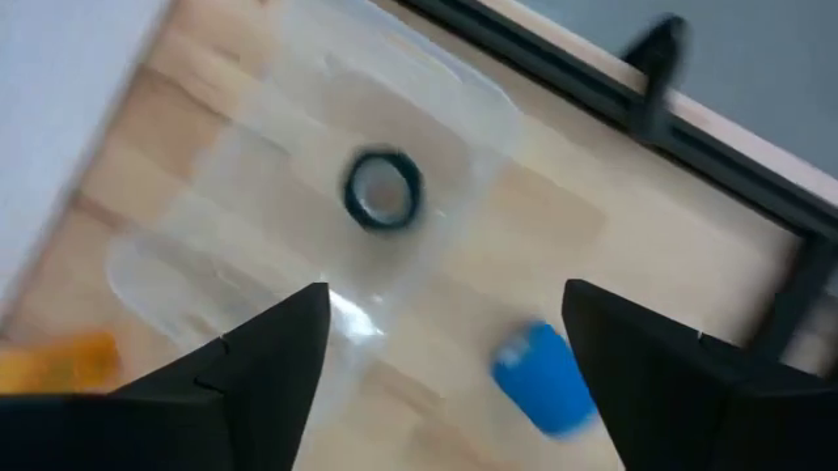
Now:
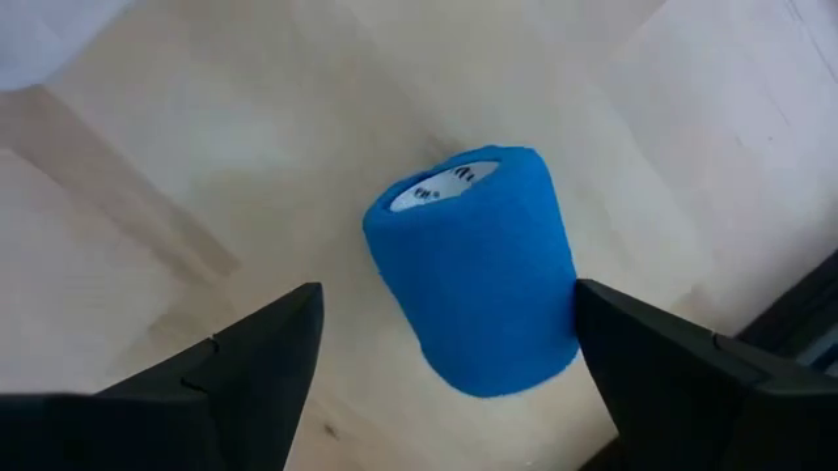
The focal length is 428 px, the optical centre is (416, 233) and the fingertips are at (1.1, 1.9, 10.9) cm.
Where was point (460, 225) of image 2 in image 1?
[537, 363]
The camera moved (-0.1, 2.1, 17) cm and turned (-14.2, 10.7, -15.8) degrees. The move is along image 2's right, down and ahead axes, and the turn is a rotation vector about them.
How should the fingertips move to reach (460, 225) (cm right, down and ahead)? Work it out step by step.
In image 1: (537, 363)
Lens distortion: too large to triangulate
Depth: about 9.3 cm
Right of the camera = (x - centre x) * depth / focal length = (460 - 416) * 9.3 / 428 = 1.0 cm
Down from the camera = (y - centre y) * depth / focal length = (225 - 233) * 9.3 / 428 = -0.2 cm
Offset = (right, down, depth) - fingertips = (1.0, -0.2, 9.3) - (1.1, 1.9, 10.9) = (-0.1, -2.1, -1.6) cm
Between the fingers? no
